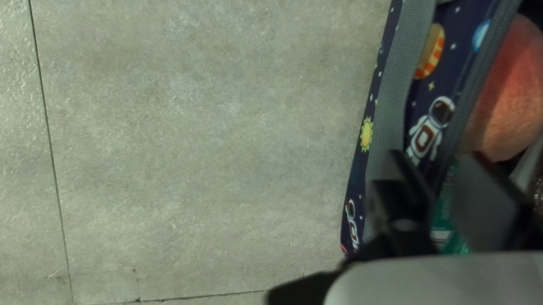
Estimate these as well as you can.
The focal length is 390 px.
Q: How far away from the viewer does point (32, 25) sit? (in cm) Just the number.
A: 19.1
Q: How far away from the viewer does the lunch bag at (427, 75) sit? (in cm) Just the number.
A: 17.5
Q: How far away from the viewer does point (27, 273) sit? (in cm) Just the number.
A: 23.9
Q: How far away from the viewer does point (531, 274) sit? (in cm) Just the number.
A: 7.7
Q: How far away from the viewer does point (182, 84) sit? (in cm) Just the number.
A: 21.7
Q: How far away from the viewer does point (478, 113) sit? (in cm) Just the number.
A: 17.6
